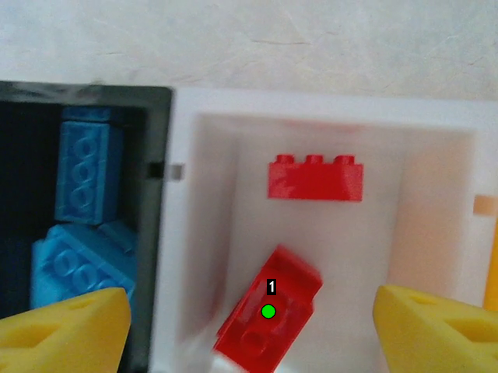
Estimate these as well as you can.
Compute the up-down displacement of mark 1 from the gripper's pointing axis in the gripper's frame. down: 5.0 cm
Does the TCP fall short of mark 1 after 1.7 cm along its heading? yes
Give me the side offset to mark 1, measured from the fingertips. right: 1.0 cm
